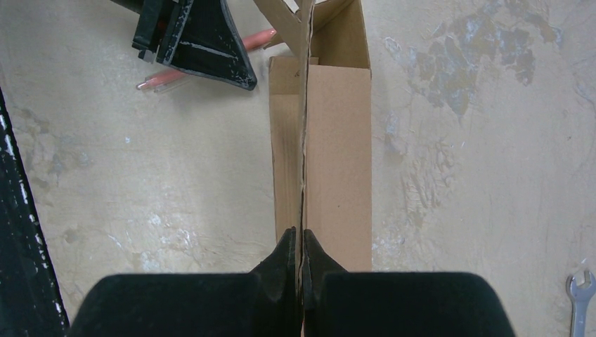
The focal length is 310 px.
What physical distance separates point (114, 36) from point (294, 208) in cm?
23.6

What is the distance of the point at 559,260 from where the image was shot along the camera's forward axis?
1.146 ft

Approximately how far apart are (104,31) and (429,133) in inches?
13.17

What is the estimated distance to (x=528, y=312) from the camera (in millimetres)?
350

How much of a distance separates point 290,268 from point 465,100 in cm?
31.1

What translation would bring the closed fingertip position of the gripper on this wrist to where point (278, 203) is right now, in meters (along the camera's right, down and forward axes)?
(-0.023, -0.003, 0.164)

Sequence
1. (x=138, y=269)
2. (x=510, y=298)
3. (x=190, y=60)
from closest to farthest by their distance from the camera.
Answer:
(x=190, y=60)
(x=138, y=269)
(x=510, y=298)

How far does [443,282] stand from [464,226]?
1.126ft

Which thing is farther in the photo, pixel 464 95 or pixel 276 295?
pixel 464 95

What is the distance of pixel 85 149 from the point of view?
0.287 metres

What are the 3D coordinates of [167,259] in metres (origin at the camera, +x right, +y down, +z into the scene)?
(-0.135, 0.087, 0.302)

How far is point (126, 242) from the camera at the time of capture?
29.7 centimetres

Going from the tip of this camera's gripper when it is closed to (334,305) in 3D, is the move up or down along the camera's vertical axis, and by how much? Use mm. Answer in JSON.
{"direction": "up", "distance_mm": 21}

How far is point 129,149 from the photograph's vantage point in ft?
0.957

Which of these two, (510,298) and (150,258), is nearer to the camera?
(150,258)

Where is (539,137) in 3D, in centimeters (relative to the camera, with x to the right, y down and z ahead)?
(26.3, -3.8, 33.7)

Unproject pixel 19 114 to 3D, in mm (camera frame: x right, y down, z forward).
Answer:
(-263, -54, 279)

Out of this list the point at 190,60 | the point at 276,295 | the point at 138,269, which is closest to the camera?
the point at 276,295

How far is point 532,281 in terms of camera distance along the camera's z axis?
1.140ft

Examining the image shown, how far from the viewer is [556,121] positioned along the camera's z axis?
0.337m

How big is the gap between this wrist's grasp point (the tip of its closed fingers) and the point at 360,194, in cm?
9.2

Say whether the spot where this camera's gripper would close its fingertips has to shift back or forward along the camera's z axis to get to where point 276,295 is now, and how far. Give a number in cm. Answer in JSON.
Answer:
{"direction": "back", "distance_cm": 10.4}

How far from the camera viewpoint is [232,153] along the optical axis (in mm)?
302

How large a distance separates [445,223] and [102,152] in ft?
1.175

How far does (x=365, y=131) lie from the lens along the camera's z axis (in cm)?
22.2

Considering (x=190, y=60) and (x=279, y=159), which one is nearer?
(x=190, y=60)

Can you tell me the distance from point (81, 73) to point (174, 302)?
0.334 m
